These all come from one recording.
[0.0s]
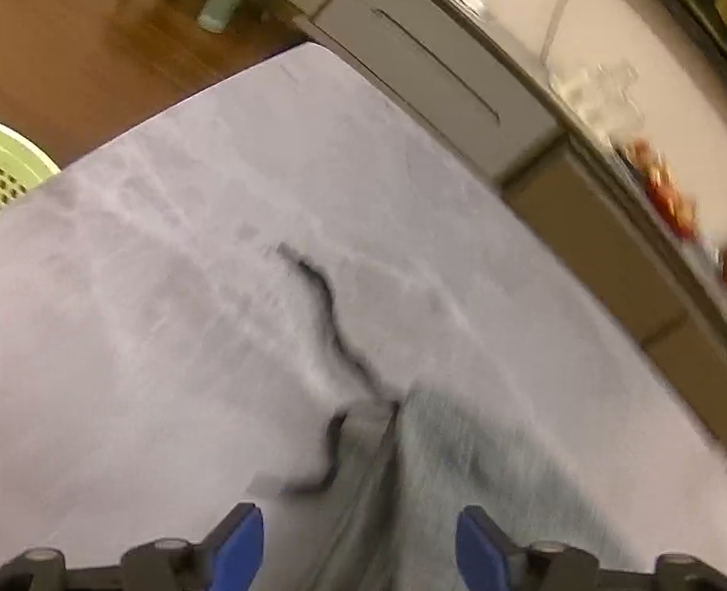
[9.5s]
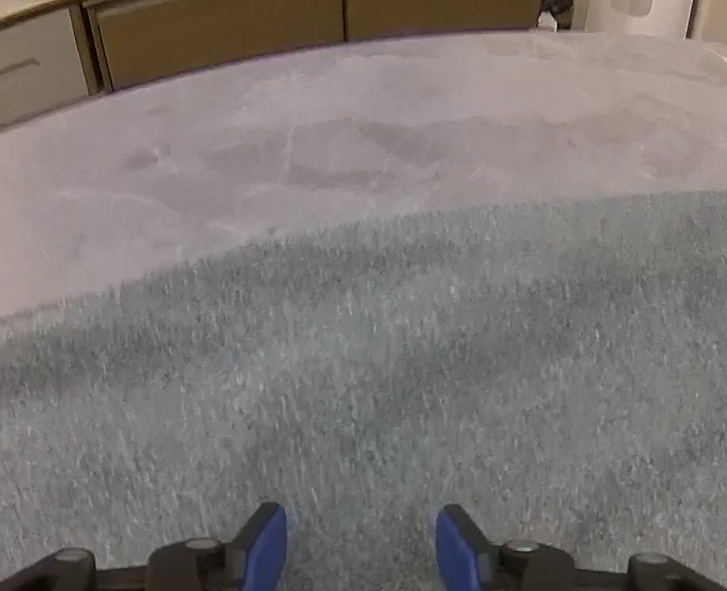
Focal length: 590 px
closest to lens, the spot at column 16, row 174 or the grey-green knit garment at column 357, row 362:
The grey-green knit garment at column 357, row 362.
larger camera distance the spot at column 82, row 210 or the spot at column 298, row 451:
The spot at column 82, row 210.
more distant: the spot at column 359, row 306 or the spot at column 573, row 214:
The spot at column 573, row 214.
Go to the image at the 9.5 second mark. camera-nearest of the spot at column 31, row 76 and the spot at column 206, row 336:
The spot at column 206, row 336.
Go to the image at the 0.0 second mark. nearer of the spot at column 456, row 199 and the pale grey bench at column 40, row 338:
The pale grey bench at column 40, row 338.
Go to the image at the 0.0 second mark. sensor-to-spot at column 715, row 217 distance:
161 cm.
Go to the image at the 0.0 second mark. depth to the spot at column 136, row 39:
119 cm.
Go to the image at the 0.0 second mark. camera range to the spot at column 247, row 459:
22 cm.
